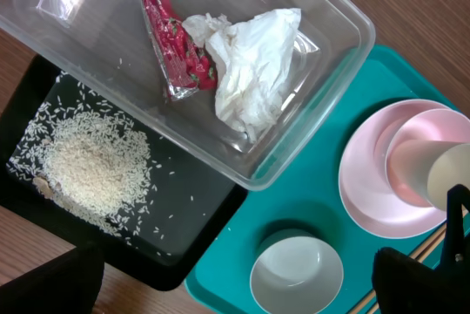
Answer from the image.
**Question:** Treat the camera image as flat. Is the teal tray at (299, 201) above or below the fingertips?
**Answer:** Above

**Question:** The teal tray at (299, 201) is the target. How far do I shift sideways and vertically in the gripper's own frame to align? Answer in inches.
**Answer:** 3 in to the right, 6 in down

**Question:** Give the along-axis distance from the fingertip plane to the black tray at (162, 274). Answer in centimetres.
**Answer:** 20 cm

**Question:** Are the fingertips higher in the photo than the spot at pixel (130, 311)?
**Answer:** Yes

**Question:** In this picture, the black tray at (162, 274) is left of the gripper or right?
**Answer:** Left

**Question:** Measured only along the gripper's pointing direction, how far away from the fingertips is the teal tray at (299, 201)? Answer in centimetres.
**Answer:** 25 cm

